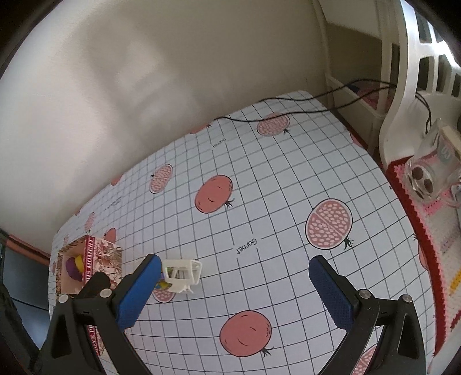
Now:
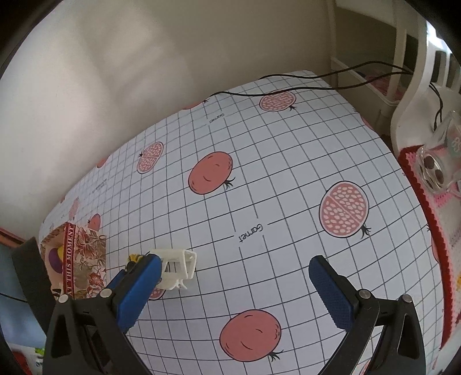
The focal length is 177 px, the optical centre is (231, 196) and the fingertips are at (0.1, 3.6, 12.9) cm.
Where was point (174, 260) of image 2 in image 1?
[183, 269]
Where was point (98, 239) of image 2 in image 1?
[115, 250]
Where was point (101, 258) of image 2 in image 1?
[117, 267]
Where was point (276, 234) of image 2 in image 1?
[267, 247]
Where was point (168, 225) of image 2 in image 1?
[178, 239]
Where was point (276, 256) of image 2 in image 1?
[267, 265]
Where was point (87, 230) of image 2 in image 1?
[105, 243]
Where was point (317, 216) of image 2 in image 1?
[303, 231]
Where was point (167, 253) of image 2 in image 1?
[176, 263]
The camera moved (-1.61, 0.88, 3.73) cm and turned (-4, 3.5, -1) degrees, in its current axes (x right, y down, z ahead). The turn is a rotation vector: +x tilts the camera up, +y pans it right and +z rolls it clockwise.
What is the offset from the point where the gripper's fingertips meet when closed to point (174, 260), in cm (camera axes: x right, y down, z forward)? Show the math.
Match in image 1: (183, 269)
Lens distortion: small
With the camera's turn undone = (183, 269) rotated by (4, -3.5, 1) degrees = (171, 255)
Parallax in y = 255 - 260 = -5 px, too small to triangulate
Depth by eye ≈ 18.0 cm
Right of the camera ≈ -6.3 cm
Down from the camera ≈ 7.1 cm
Offset = (right, down, depth) - fingertips = (-6.3, 7.1, 18.0) - (0.1, 3.6, 12.9) = (-6.4, 3.5, 5.1) cm
Between the fingers? no
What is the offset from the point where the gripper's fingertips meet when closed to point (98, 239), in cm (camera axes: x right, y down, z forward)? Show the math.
Match in image 1: (115, 250)
Lens distortion: too large to triangulate
Depth by eye ≈ 24.6 cm
Right of the camera ≈ -23.9 cm
Down from the camera ≈ 7.6 cm
Offset = (right, down, depth) - fingertips = (-23.9, 7.6, 24.6) - (0.1, 3.6, 12.9) = (-24.0, 4.0, 11.7) cm
Between the fingers? no
